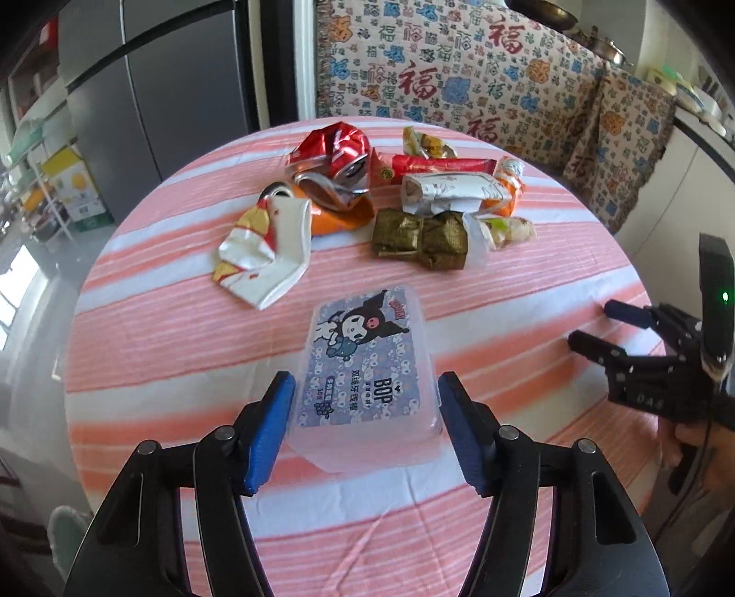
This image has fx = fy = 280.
Prompt: Which is nearer in depth, the gold wrapper @ (421,237) or the surface at (399,131)?
Response: the gold wrapper @ (421,237)

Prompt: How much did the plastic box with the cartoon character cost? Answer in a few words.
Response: Can't tell from the photo.

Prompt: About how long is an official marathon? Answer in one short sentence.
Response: An official marathon is about 42.2 kilometres long.

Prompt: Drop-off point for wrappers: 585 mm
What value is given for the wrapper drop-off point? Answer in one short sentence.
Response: The wrapper drop-off point is given as 585 mm.

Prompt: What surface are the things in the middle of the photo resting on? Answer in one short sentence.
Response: They are on a round table with a pink, orange and white striped cover.

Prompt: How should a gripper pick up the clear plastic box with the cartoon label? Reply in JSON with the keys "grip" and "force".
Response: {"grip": "hold it by its two opposite sides", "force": "gentle, so the plastic doesn't bend"}

